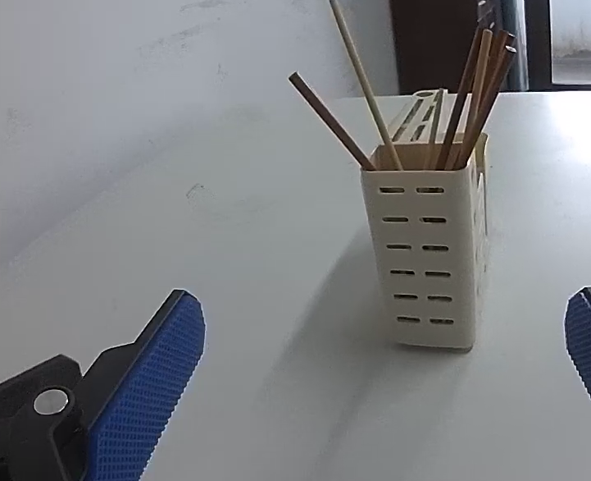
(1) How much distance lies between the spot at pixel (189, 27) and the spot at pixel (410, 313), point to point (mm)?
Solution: About 1036 mm
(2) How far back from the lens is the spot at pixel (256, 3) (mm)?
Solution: About 1369 mm
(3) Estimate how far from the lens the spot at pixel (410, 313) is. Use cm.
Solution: About 37.8 cm
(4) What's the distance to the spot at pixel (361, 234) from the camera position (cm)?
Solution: About 58.0 cm
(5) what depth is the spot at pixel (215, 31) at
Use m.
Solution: About 1.245 m
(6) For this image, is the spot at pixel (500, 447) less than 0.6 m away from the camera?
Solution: Yep
